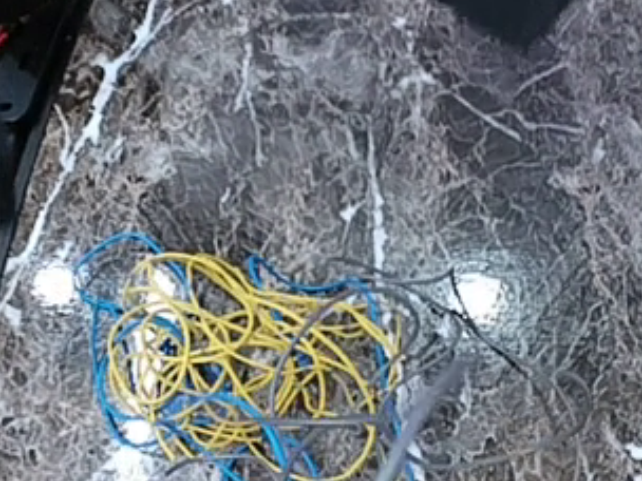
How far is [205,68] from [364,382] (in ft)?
0.642

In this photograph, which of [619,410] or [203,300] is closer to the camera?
[619,410]

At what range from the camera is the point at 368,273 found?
32.8cm

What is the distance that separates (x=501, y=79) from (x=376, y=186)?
9.4 centimetres

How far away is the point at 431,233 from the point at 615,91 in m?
0.133

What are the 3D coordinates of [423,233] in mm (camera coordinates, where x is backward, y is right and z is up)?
(-334, 47, 3)

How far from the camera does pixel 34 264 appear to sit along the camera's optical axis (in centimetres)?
34.5

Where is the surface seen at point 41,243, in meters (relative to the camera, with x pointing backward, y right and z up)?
(-0.351, -0.142, -0.002)

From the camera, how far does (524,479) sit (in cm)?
27.9

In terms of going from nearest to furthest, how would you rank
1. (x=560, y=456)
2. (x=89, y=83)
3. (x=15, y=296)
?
(x=560, y=456)
(x=15, y=296)
(x=89, y=83)

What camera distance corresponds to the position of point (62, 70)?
15.85 inches

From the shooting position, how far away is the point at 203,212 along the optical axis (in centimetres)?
35.0

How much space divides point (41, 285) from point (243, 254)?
0.103 meters

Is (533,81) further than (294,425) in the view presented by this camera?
Yes

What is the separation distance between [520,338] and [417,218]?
0.075m

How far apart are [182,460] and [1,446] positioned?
3.53 inches

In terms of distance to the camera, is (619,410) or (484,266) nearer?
(619,410)

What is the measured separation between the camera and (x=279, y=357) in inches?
12.30

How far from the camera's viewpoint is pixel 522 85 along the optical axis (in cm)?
36.6

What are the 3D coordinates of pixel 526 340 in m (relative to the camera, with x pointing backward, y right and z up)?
(-0.306, 0.090, -0.044)

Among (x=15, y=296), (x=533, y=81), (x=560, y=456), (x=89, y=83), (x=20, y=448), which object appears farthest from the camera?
(x=89, y=83)

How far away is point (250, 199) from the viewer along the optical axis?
13.80 inches

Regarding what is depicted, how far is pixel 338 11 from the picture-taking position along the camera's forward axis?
0.400 m
